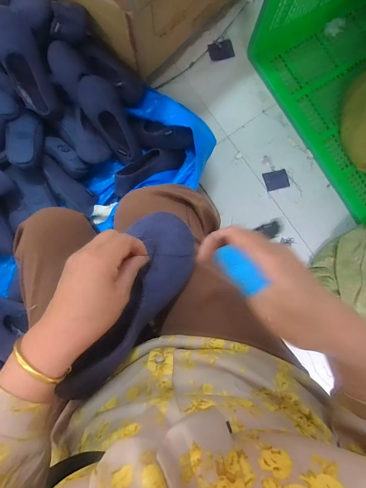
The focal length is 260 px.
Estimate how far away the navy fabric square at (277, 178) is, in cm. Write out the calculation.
Edge pixels: (264, 183), (288, 177)
Physical size parallel to the image plane ≈ 8.1 cm
Size in the image = √((288 − 264)² + (183 − 177)²) = 25 px
Distance from the camera = focal length × physical size / size in the image = 260 × 8.1 / 25 = 84.2 cm
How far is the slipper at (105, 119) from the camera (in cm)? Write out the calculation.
Edge pixels: (82, 77), (136, 159)
Physical size parallel to the image plane ≈ 28.4 cm
Size in the image = √((136 − 82)² + (159 − 77)²) = 98 px
Distance from the camera = focal length × physical size / size in the image = 260 × 28.4 / 98 = 75.3 cm
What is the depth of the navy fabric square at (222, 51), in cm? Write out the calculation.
Edge pixels: (208, 53), (233, 47)
Physical size parallel to the image plane ≈ 8.3 cm
Size in the image = √((233 − 208)² + (53 − 47)²) = 26 px
Distance from the camera = focal length × physical size / size in the image = 260 × 8.3 / 26 = 83.0 cm
